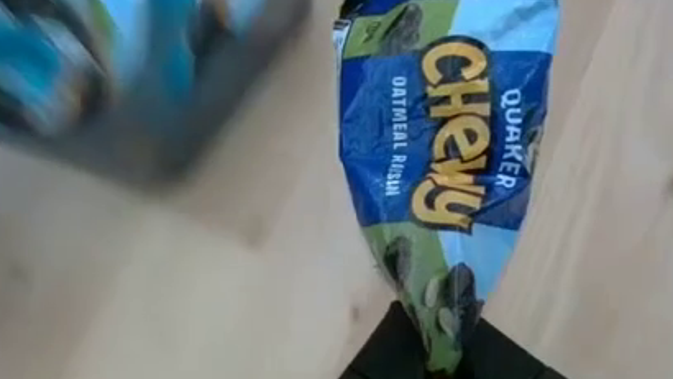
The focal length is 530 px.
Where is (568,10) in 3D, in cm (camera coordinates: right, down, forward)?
(10.2, -7.8, 23.1)

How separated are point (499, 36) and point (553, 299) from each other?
0.476 feet

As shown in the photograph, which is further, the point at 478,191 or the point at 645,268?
the point at 645,268

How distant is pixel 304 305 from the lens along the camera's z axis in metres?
0.207

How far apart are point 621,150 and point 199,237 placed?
17.6 centimetres

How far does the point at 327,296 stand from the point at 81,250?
0.337ft

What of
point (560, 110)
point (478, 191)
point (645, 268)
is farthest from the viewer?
point (560, 110)

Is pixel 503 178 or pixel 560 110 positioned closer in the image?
pixel 503 178

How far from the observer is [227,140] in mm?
229

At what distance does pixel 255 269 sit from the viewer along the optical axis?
0.213 m

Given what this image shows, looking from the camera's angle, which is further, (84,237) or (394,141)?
(84,237)

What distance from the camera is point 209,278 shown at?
0.213 metres

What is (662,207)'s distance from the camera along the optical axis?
0.204 metres

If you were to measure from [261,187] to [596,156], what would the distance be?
138 mm

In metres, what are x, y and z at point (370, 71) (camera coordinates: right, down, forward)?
(0.006, -0.020, 0.090)

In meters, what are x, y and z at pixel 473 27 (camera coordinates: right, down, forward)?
(0.022, -0.026, 0.084)

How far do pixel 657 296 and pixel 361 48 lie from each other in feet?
0.560

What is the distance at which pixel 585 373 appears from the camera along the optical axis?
0.190 meters

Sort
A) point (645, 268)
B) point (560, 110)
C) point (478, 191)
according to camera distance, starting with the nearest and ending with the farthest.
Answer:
point (478, 191) → point (645, 268) → point (560, 110)

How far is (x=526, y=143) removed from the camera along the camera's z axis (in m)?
0.083

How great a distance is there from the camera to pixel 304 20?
23.6 centimetres

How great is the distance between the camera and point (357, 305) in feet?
0.672

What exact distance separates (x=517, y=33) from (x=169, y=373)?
0.180 m
